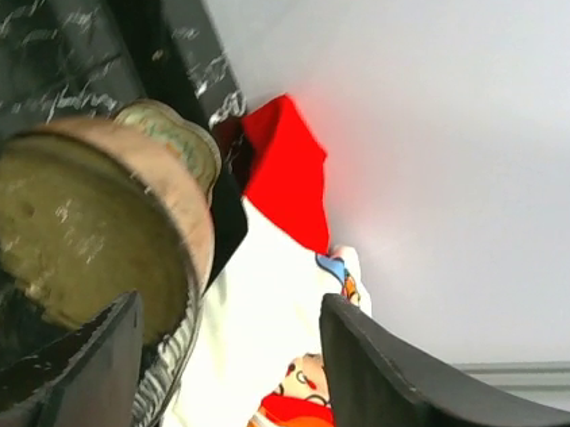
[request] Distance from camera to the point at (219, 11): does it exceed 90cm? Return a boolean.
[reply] false
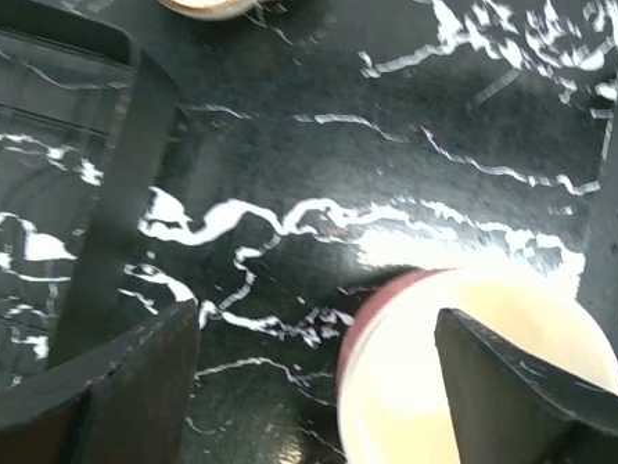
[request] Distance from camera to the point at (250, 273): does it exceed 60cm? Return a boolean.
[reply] false
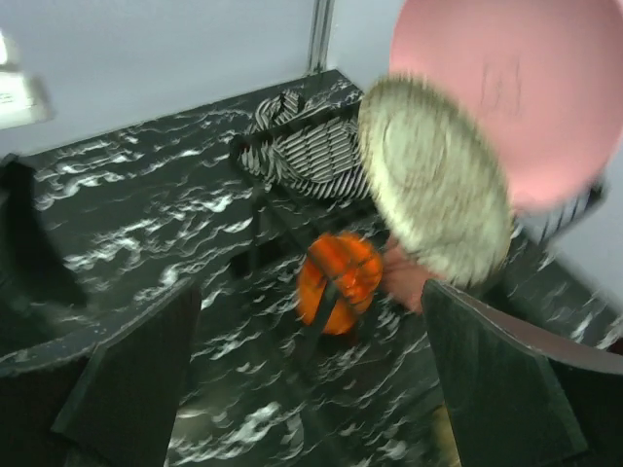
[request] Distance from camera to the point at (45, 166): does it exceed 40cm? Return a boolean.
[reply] true
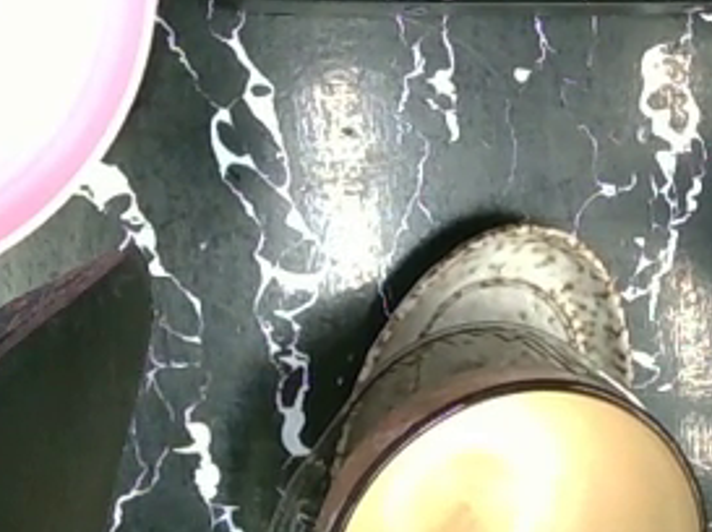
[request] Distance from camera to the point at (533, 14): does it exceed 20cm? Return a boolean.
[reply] true
